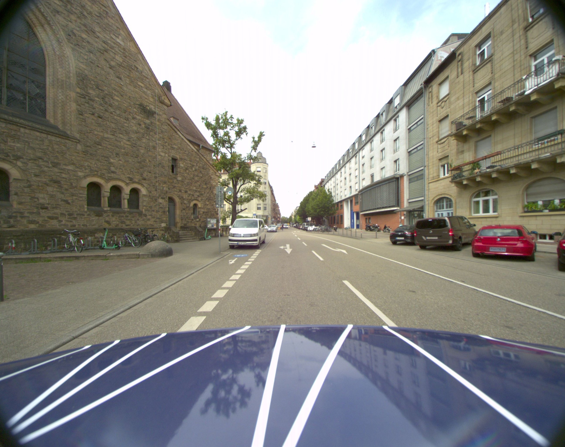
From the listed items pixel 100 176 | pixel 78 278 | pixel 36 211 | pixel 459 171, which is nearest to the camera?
pixel 78 278

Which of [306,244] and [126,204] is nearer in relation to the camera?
[126,204]

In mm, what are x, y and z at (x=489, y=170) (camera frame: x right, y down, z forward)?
(13522, -3624, 13002)

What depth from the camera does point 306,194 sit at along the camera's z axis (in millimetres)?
76424

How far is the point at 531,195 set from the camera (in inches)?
456

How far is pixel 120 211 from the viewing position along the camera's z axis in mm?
12528

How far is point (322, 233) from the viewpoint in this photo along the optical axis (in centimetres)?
3331

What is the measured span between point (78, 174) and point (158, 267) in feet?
26.3

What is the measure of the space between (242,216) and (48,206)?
46161 millimetres

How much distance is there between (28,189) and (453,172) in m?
26.0

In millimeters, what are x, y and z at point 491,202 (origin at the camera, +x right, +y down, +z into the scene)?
(14502, -1604, 13832)

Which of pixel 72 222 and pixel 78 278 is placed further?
pixel 72 222

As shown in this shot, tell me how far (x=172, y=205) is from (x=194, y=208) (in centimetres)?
267

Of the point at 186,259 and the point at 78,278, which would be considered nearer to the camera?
the point at 78,278

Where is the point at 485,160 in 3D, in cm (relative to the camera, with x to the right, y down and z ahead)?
(1309, -425, 1288)

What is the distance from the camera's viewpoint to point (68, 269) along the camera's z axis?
268 inches

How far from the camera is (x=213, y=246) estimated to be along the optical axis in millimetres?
13689

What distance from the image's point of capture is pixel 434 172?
19.3 metres

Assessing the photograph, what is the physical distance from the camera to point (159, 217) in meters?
14.6

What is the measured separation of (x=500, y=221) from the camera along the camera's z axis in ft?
42.9

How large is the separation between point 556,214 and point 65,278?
2121 cm

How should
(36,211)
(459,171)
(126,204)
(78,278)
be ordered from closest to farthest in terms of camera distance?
(78,278)
(36,211)
(126,204)
(459,171)

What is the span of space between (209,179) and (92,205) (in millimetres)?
10076
